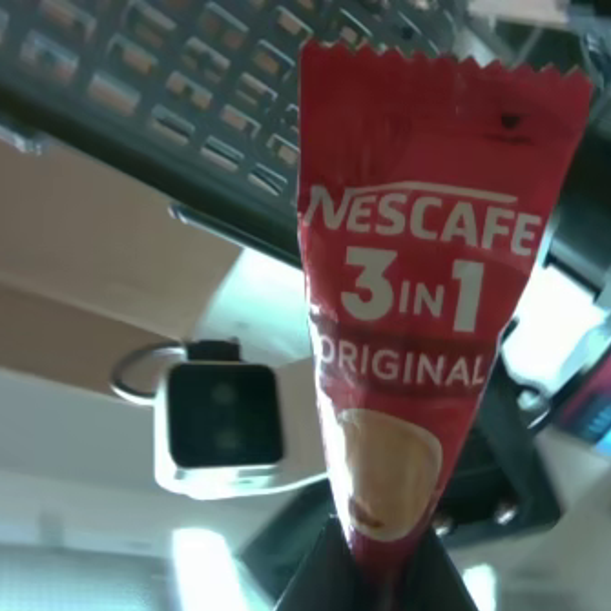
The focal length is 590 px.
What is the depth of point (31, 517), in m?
2.234
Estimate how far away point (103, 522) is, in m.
2.408
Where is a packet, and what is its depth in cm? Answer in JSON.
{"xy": [440, 137], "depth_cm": 6.8}
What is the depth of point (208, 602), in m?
2.041
